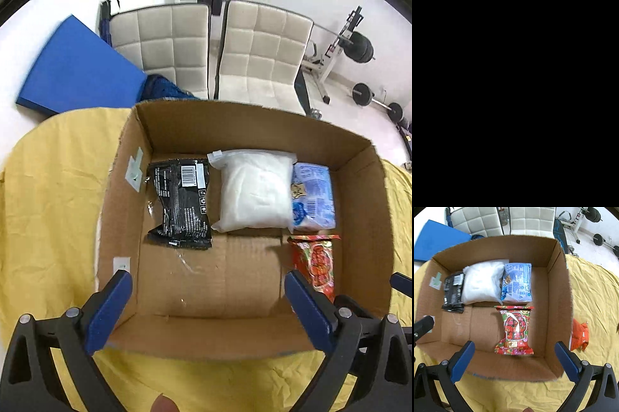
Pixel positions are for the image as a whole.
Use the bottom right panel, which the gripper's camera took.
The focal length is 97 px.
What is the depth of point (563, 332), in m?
0.156
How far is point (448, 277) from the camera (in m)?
0.252
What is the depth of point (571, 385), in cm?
21.6
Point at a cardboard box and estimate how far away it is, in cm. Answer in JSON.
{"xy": [559, 289], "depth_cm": 17.8}
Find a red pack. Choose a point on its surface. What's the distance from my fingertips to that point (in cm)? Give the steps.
Where the fingertips would meet: at (514, 341), depth: about 12.9 cm
Red pack: at (515, 330), depth: about 22.1 cm
Forward = object depth - fingertip depth = 22.1 - 12.9 = 9.2 cm
Right of the fingertips: about 0.3 cm
Down from the fingertips: about -0.1 cm
Total distance = sqrt(forward^2 + right^2 + down^2) = sqrt(9.2^2 + 0.3^2 + (-0.1)^2) = 9.2 cm
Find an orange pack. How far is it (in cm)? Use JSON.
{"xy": [579, 334], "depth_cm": 20.4}
